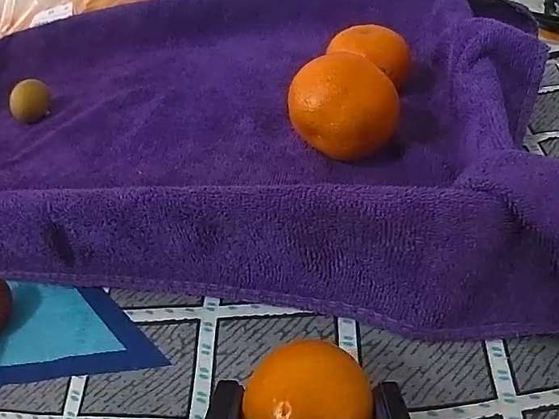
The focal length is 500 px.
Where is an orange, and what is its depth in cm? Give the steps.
Position in the image: (308, 399)
Opposite edges: (242, 409), (373, 409)
Size in pixels = 373 - 242 = 131 px
Physical size ~ 2.8 cm
Distance from the camera = focal length * physical size / size in pixels = 500 * 2.8 / 131 = 10.7 cm
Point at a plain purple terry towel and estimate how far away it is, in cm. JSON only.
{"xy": [165, 170], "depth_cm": 20.1}
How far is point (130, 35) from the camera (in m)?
0.292
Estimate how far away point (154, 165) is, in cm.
20.4
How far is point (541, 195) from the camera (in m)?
0.120
